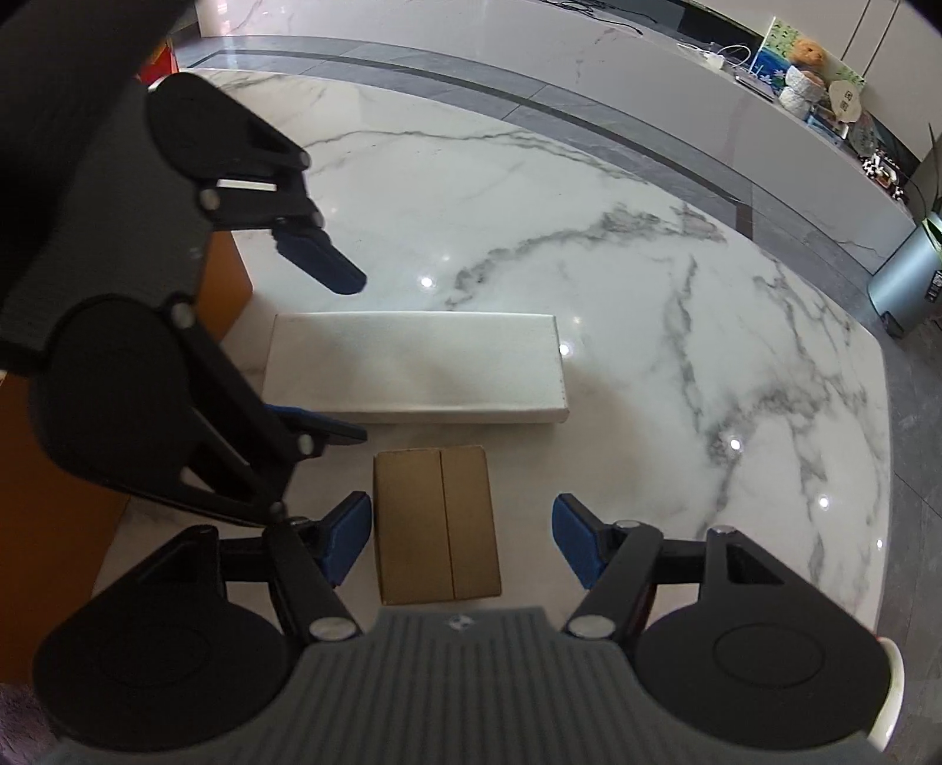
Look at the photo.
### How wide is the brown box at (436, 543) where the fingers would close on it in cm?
The breadth of the brown box at (436, 543) is about 3.7 centimeters.

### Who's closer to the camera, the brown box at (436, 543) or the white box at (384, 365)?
Depth-wise, of the brown box at (436, 543) and the white box at (384, 365), the nearer is the brown box.

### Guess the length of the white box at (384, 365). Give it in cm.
Judging from the image, the white box at (384, 365) is about 15.2 centimeters long.

